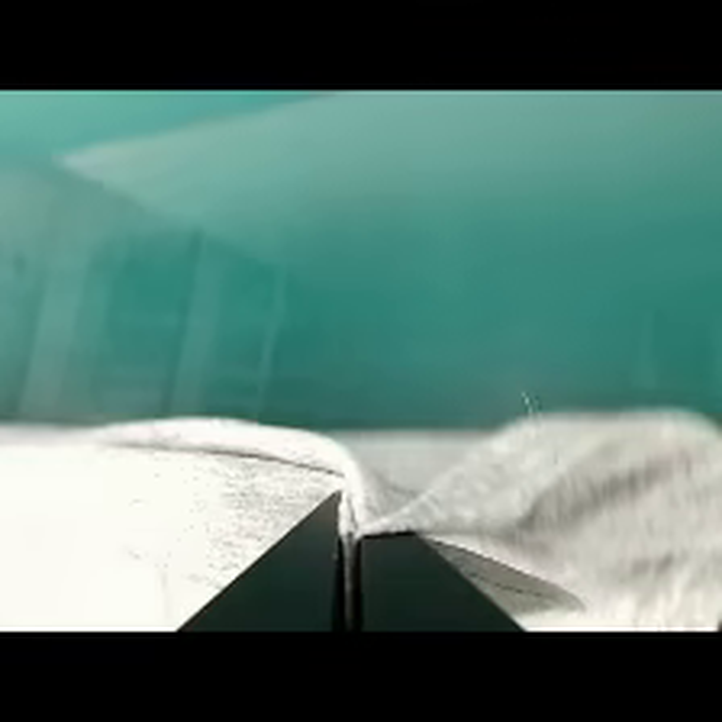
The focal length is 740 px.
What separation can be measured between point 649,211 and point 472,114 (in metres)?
0.10

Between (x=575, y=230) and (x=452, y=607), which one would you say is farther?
(x=575, y=230)

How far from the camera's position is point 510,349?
0.31 metres

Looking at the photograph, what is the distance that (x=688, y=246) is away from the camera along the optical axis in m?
0.28

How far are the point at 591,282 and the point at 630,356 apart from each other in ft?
0.12

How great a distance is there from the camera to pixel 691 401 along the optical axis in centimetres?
26.9

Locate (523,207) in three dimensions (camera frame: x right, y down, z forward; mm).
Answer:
(92, -85, 323)

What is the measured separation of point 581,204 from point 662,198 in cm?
3.1

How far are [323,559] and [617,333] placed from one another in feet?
0.67

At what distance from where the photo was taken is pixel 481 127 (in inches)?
13.45

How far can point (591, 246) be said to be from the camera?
302 mm

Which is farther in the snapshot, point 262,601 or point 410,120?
point 410,120

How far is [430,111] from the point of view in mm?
359

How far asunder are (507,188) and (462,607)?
0.26 metres

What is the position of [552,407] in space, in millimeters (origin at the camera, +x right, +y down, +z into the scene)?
(96, 3, 297)

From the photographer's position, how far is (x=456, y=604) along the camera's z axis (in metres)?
0.11

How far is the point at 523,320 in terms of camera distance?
31.1 centimetres

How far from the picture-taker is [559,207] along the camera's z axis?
0.31 meters

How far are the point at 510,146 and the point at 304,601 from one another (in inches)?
11.00

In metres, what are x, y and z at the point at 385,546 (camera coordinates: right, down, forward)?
(0.013, 0.026, 0.134)
